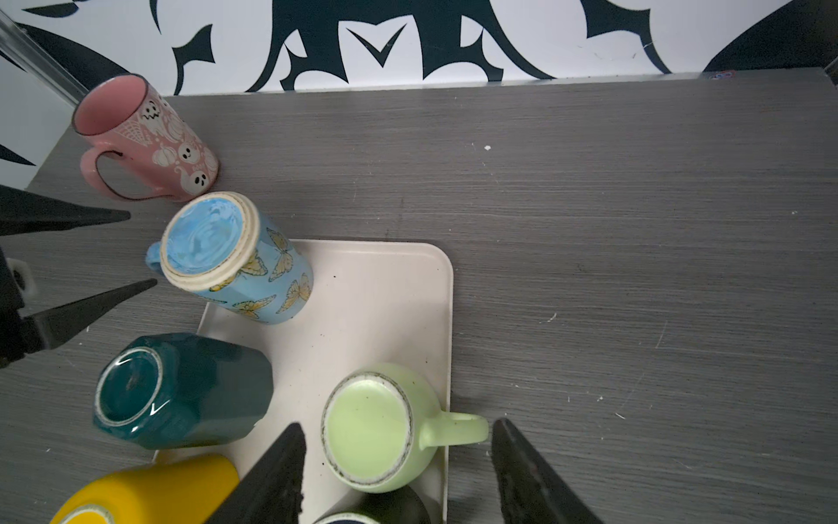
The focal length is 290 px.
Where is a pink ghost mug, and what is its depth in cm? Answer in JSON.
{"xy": [145, 136], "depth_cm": 32.2}
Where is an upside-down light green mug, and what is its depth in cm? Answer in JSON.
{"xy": [371, 426], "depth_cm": 17.7}
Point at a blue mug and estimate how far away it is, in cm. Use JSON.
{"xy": [236, 259], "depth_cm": 22.4}
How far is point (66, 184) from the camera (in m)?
0.459
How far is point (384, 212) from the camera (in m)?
0.360
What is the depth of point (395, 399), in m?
0.179
